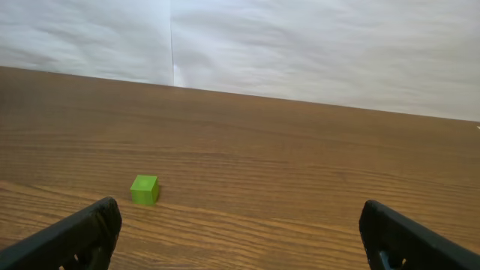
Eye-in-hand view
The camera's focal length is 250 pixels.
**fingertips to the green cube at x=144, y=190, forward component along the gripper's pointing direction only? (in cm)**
16.2

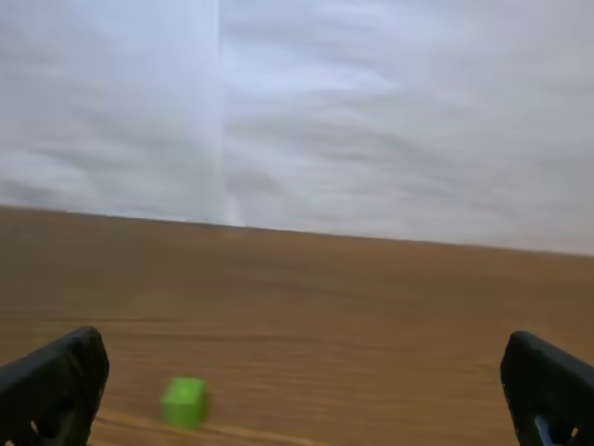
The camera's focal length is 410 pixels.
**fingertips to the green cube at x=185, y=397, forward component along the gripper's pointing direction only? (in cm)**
14.5

